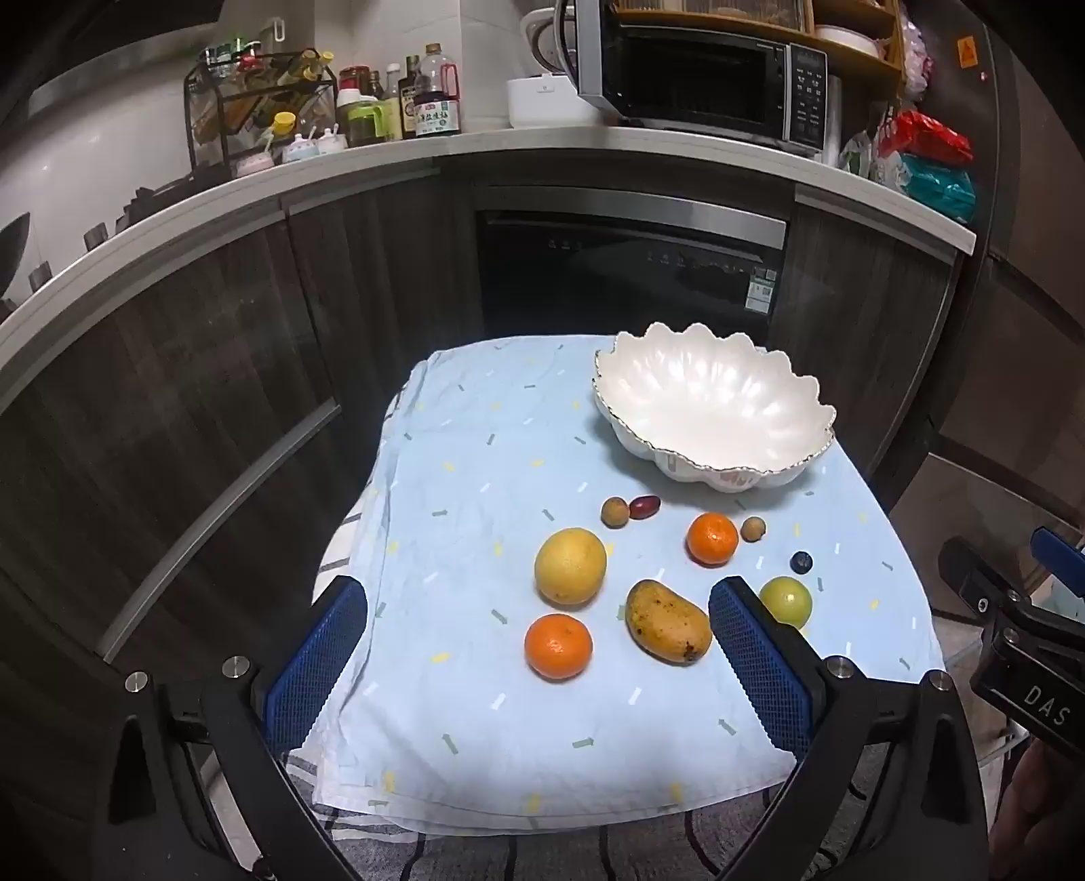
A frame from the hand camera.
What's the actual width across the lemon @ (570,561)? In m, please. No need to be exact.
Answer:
0.05
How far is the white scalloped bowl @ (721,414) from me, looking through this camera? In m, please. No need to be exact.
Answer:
0.48
